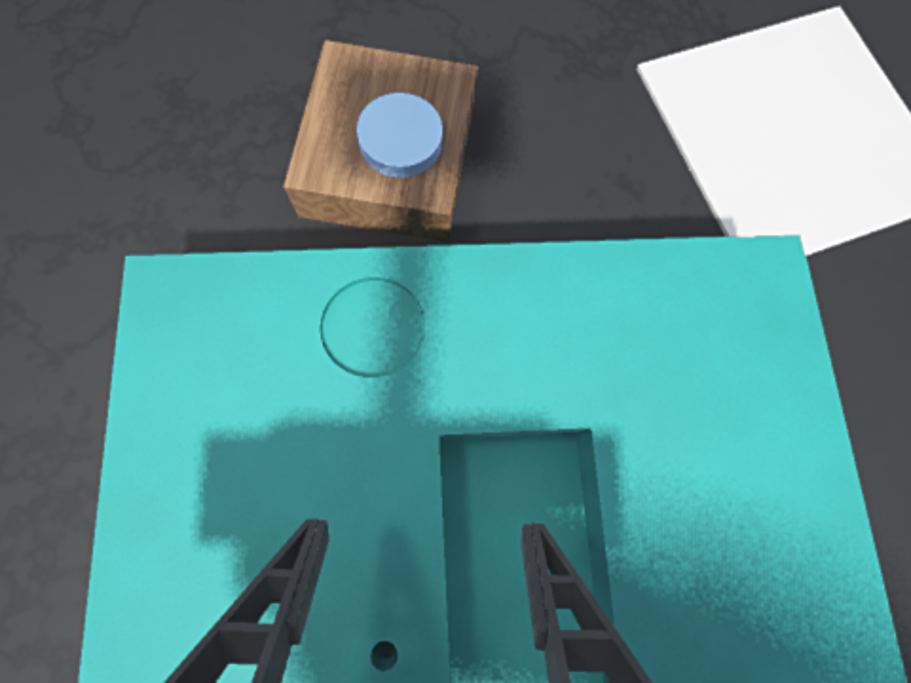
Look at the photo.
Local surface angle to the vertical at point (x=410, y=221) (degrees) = 0°
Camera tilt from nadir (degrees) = 15°
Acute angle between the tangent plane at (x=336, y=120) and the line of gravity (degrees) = 90°
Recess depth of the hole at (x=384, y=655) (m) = 0.01 meters
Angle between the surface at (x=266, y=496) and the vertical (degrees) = 90°
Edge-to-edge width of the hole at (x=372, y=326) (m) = 0.03 meters
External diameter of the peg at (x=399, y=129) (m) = 0.03 meters
